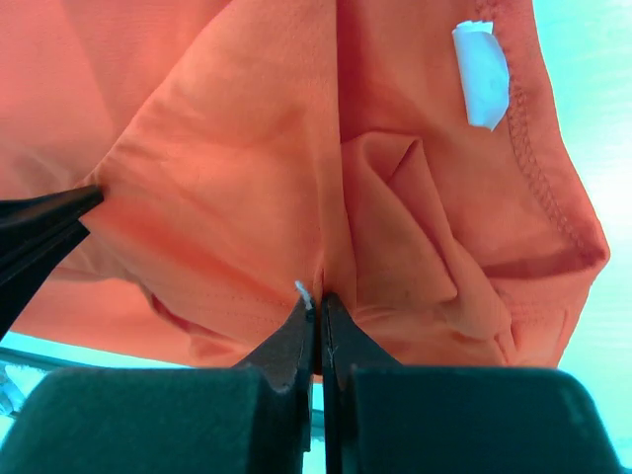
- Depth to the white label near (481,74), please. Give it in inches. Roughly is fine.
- 5 inches
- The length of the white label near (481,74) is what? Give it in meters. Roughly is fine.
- 0.03 meters
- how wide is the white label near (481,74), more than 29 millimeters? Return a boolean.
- false
